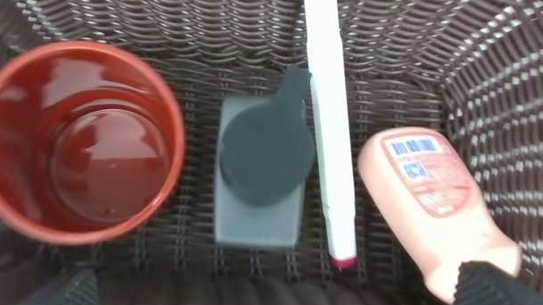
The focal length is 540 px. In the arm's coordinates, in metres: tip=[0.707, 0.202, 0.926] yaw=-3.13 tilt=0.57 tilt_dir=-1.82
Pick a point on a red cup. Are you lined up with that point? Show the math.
Red cup: pixel (78, 141)
Where the gripper would land: (212, 252)
Error right in the image ≈ -0.074 m
Error up in the image ≈ 0.061 m
Image right, in the arm's axes = (cos(yaw), sin(yaw)) = (cos(-3.13), sin(-3.13)) = (-1.000, -0.012)
Image up, in the arm's axes = (-sin(yaw), cos(yaw)) = (0.012, -1.000)
Move = error right · image right + error up · image up = -0.074 · (-1.000, -0.012) + 0.061 · (0.012, -1.000) = (0.075, -0.060) m
New position = tip + move = (0.707, 0.202) + (0.075, -0.060) = (0.782, 0.142) m
Length of the move = √(0.075² + (-0.060)²) = 0.096 m
Lined up (within 0.02 m)? 0.096 ≥ 0.02, so no
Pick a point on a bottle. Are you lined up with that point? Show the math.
Bottle: pixel (420, 184)
Where the gripper would land: (212, 252)
Error right in the image ≈ 0.090 m
Error up in the image ≈ 0.032 m
Image right, in the arm's axes = (cos(yaw), sin(yaw)) = (cos(-3.13), sin(-3.13)) = (-1.000, -0.012)
Image up, in the arm's axes = (-sin(yaw), cos(yaw)) = (0.012, -1.000)
Move = error right · image right + error up · image up = 0.090 · (-1.000, -0.012) + 0.032 · (0.012, -1.000) = (-0.090, -0.033) m
New position = tip + move = (0.707, 0.202) + (-0.090, -0.033) = (0.617, 0.169) m
Length of the move = √((-0.090)² + (-0.033)²) = 0.096 m
Lined up (within 0.02 m)? 0.096 ≥ 0.02, so no
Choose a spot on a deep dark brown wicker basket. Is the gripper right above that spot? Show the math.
Deep dark brown wicker basket: pixel (442, 19)
Where the gripper would land: (212, 252)
Error right in the image ≈ 0.110 m
Error up in the image ≈ 0.117 m
Image right, in the arm's axes = (cos(yaw), sin(yaw)) = (cos(-3.13), sin(-3.13)) = (-1.000, -0.012)
Image up, in the arm's axes = (-sin(yaw), cos(yaw)) = (0.012, -1.000)
Move = error right · image right + error up · image up = 0.110 · (-1.000, -0.012) + 0.117 · (0.012, -1.000) = (-0.109, -0.118) m
New position = tip + move = (0.707, 0.202) + (-0.109, -0.118) = (0.598, 0.084) m
Length of the move = √((-0.109)² + (-0.118)²) = 0.161 m
Lined up (within 0.02 m)? 0.161 ≥ 0.02, so no
